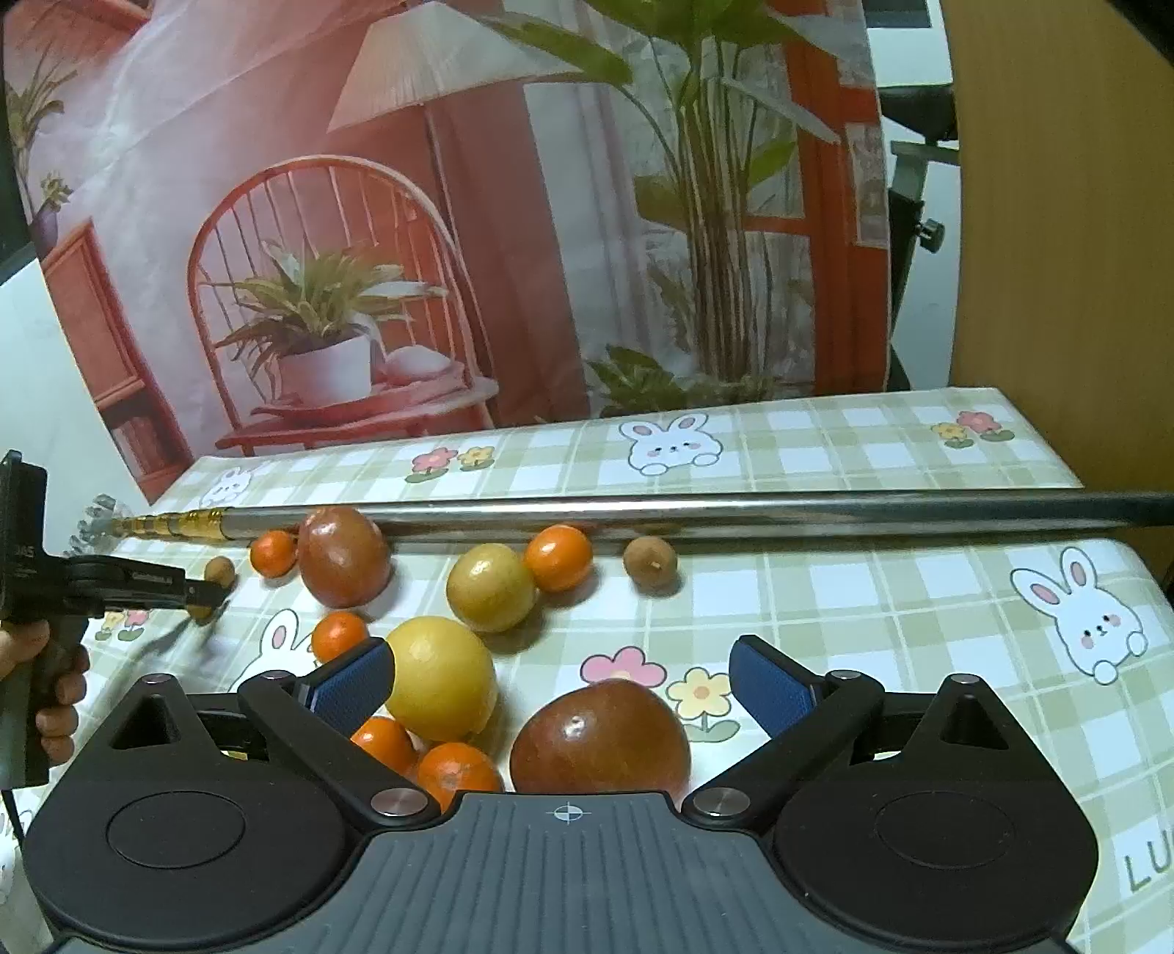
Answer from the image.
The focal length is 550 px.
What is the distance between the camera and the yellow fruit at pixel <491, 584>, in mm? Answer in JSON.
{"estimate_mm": 268}
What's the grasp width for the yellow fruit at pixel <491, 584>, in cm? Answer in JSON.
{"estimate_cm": 4.3}
